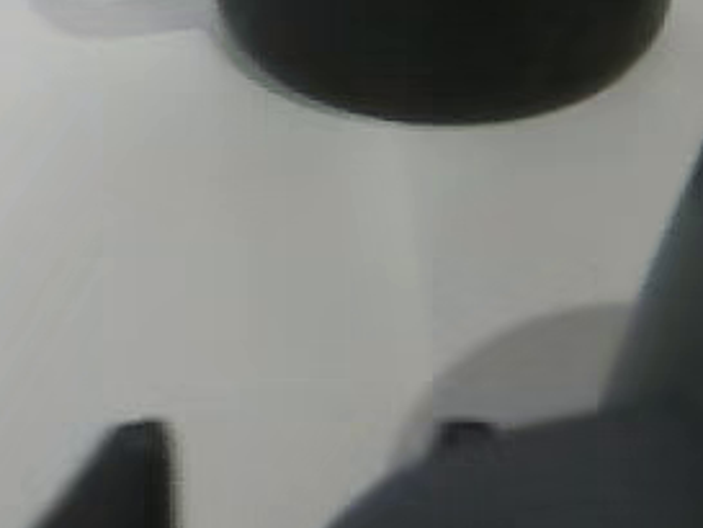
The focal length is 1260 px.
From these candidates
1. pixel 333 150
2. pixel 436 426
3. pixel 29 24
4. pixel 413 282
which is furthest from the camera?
pixel 29 24

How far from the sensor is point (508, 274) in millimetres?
196

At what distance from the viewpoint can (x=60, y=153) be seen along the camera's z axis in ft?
0.718

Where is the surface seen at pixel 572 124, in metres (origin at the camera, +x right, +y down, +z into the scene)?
(0.039, -0.025, 0.228)

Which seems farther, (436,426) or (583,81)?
(583,81)

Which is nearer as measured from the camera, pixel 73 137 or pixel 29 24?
pixel 73 137

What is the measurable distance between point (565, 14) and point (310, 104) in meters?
0.048

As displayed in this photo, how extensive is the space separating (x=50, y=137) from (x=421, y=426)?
92 millimetres

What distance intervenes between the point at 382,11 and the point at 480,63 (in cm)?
2.0

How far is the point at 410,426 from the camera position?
172 millimetres

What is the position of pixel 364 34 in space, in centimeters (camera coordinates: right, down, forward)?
(0.2, -4.0, 21.9)

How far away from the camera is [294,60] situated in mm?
230

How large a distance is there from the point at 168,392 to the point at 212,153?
57 mm

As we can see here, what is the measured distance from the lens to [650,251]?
0.660ft

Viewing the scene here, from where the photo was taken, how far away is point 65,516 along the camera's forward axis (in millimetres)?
98

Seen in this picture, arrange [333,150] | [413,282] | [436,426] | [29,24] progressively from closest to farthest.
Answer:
1. [436,426]
2. [413,282]
3. [333,150]
4. [29,24]

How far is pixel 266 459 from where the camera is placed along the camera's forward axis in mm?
167

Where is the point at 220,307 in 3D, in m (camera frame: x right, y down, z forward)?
(-0.020, 0.007, 0.189)

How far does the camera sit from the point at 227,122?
227 mm

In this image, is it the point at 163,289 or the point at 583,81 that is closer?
the point at 163,289

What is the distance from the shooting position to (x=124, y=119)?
227 millimetres

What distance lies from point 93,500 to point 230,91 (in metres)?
0.144
